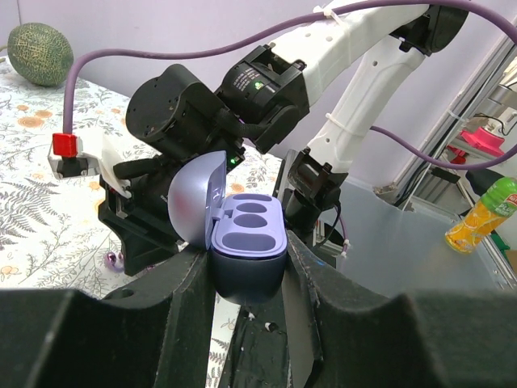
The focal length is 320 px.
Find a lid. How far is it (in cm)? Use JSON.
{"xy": [196, 189], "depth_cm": 10.5}
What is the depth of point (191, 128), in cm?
26.3
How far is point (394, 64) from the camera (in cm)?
40.3
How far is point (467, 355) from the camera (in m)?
0.03
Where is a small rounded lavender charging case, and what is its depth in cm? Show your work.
Location: (239, 228)
Edge pixels: (190, 161), (277, 288)
Span in the image = √((277 - 190)² + (288 - 161)²) = 154 px
Physical span ≈ 5.5 cm
Depth = focal length × physical span / span in the image = 320 × 5.5 / 154 = 11.4 cm
